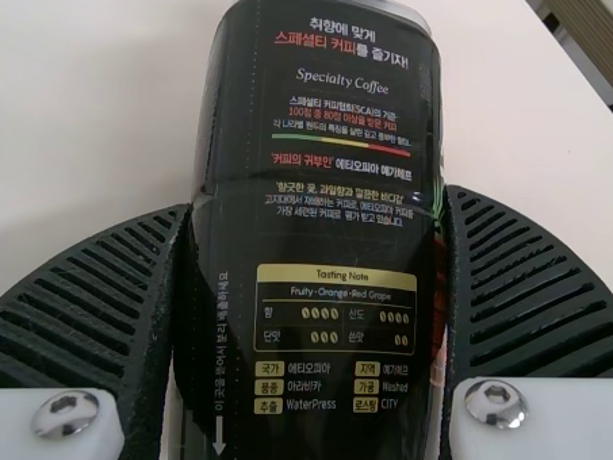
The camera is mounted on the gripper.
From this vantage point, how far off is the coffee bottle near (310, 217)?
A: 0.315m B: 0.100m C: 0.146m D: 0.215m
B
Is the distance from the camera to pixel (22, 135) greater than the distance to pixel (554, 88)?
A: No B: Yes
A
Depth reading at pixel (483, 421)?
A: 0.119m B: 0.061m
B
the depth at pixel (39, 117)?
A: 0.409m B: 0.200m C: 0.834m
B
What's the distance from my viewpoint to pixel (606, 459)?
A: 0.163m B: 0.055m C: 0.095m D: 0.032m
B
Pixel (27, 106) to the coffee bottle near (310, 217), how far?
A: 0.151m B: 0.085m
A
